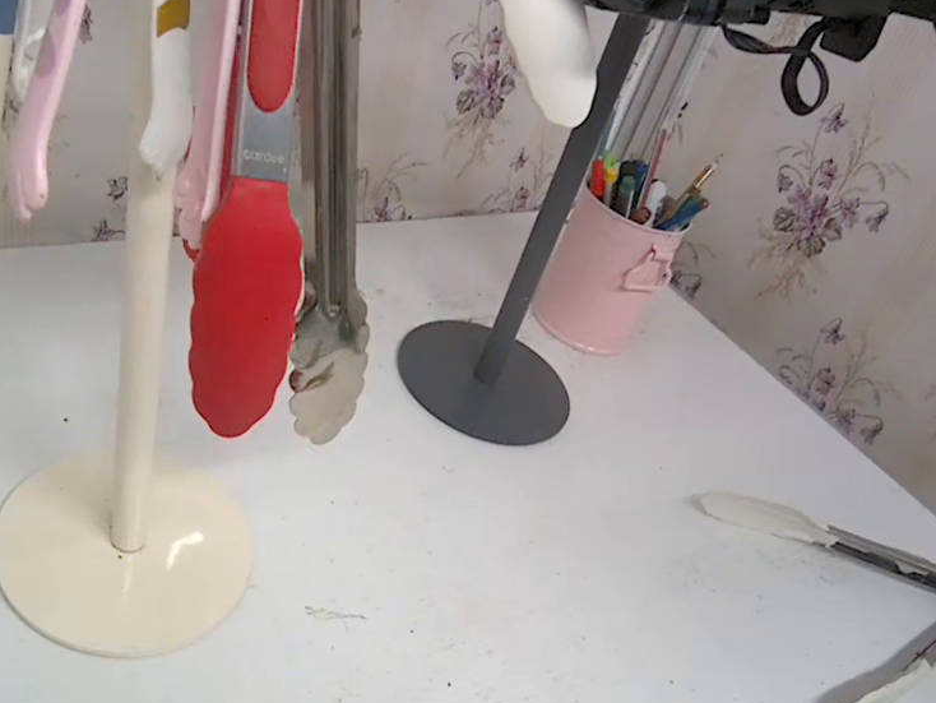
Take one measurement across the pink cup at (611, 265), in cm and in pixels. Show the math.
True size ≈ 10.7 cm
Edges: (578, 347), (630, 221)
Size in pixels = √((630 - 578)² + (347 - 221)²) = 136 px
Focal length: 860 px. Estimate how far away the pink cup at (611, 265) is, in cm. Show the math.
Depth = focal length · true size / size in pixels = 860 · 10.7 / 136 = 67.7 cm
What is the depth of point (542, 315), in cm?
75.1
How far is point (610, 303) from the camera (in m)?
0.710
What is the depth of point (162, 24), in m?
0.261
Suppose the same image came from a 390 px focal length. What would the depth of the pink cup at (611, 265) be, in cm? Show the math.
Depth = focal length · true size / size in pixels = 390 · 10.7 / 136 = 30.7 cm
